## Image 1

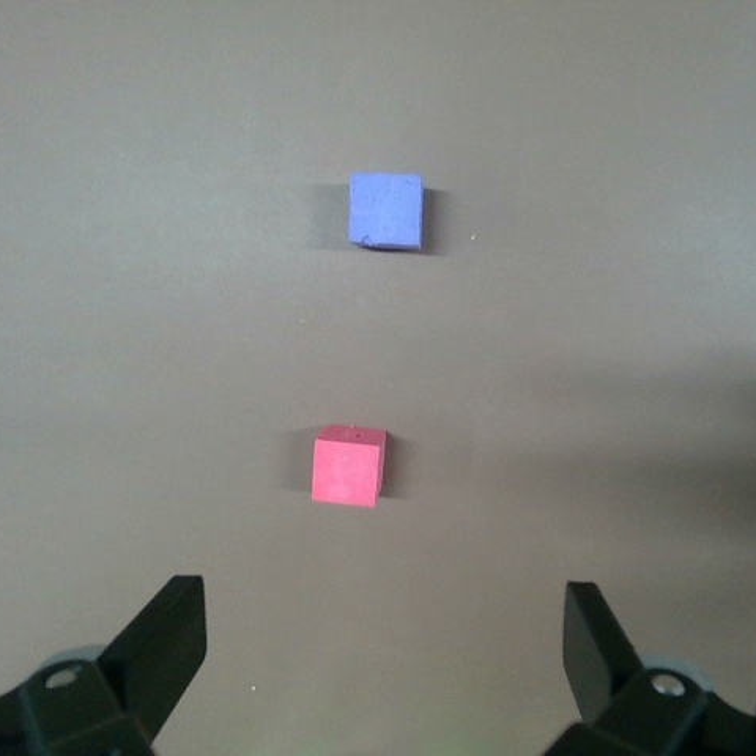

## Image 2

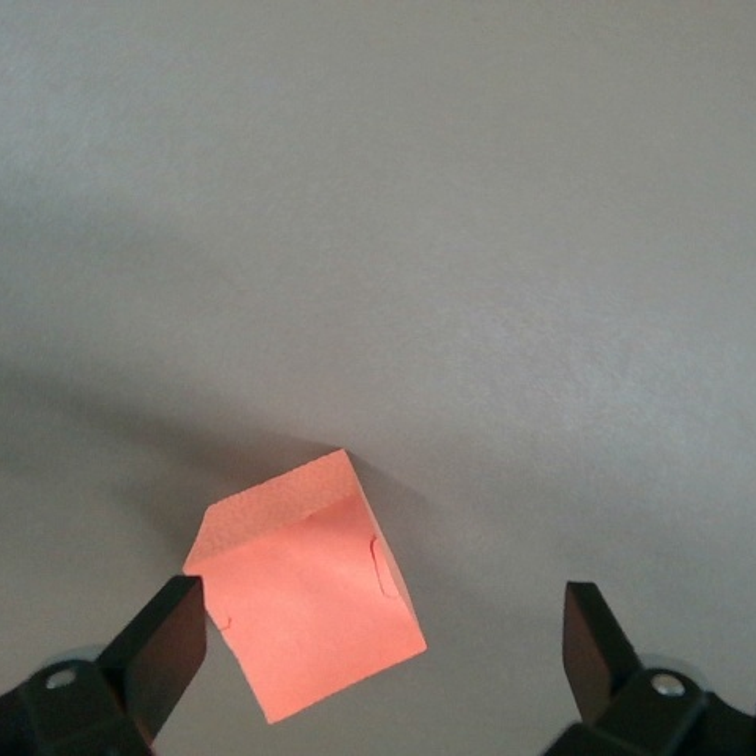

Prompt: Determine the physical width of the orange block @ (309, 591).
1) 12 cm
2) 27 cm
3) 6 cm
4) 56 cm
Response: 3)

